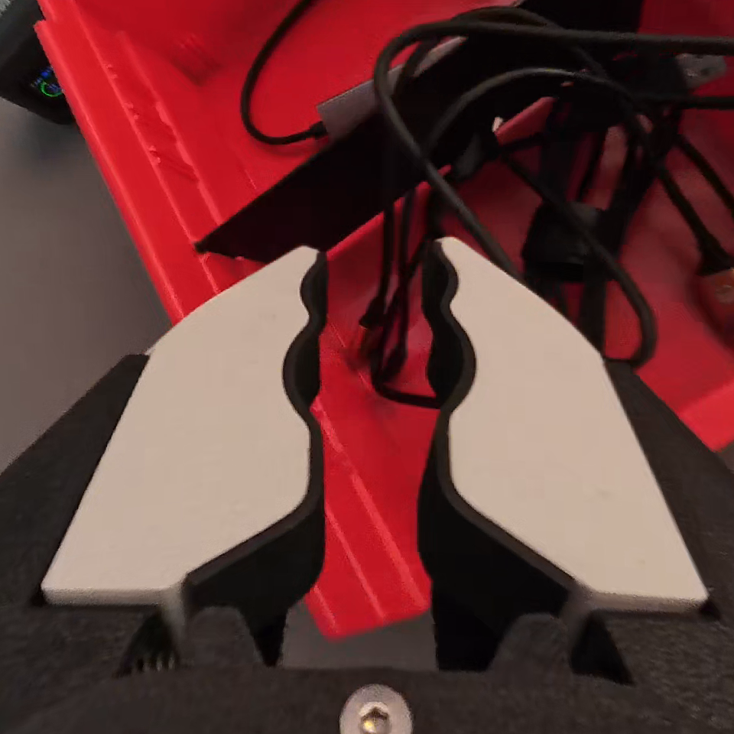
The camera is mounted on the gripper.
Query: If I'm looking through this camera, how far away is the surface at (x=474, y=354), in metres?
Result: About 0.095 m.
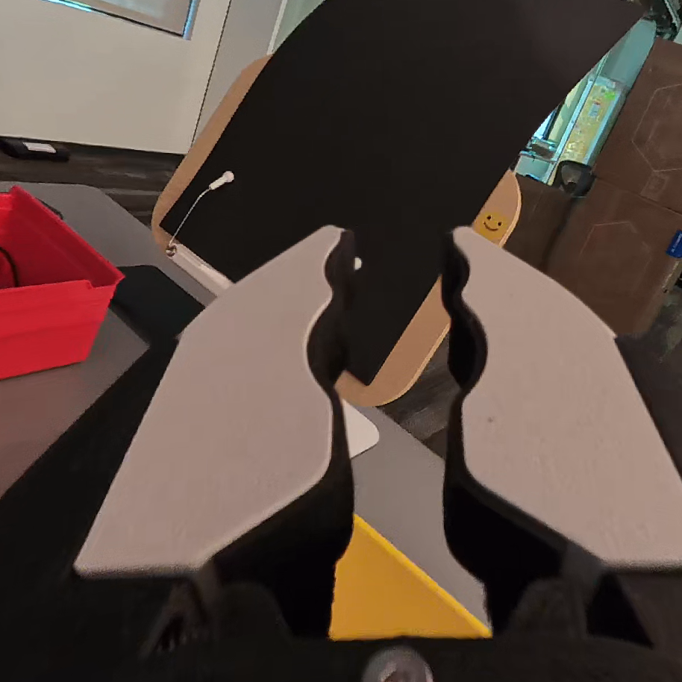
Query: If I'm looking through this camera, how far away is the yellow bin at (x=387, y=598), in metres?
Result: About 0.413 m.
